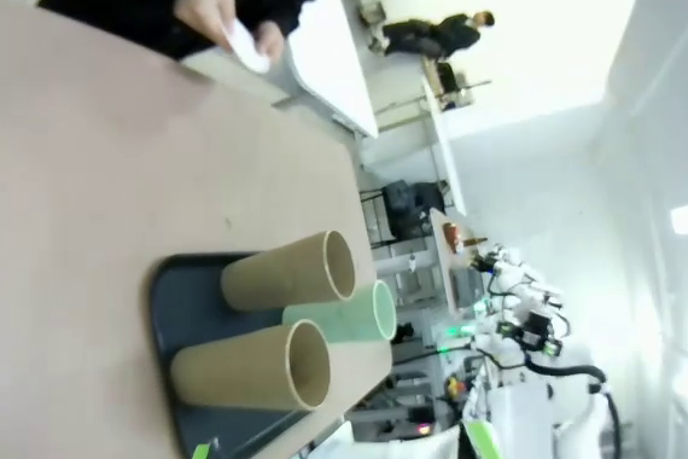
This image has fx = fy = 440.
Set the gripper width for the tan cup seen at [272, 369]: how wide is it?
7.2 cm
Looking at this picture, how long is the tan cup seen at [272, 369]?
16.5 cm
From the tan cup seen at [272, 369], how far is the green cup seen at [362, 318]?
26.6 cm
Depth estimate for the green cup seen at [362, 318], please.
62.0 cm
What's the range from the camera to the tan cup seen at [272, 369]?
37.5 cm
